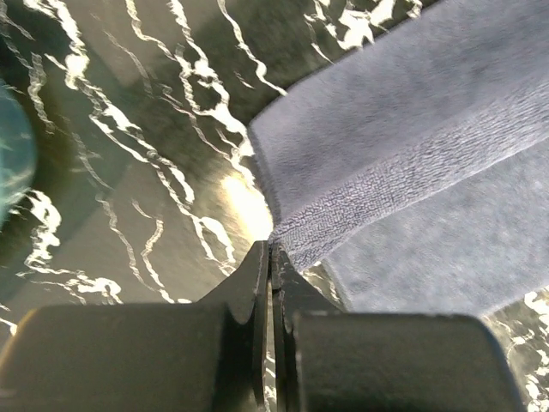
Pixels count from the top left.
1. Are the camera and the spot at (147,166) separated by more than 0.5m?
nope
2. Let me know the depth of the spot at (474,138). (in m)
Estimated at 0.151m.
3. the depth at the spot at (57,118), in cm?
About 22.0cm.
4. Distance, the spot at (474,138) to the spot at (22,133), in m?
approx 0.266m
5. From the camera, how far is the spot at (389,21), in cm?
Close to 20.2cm.
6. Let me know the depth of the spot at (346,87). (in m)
Roughly 0.208m from the viewpoint.
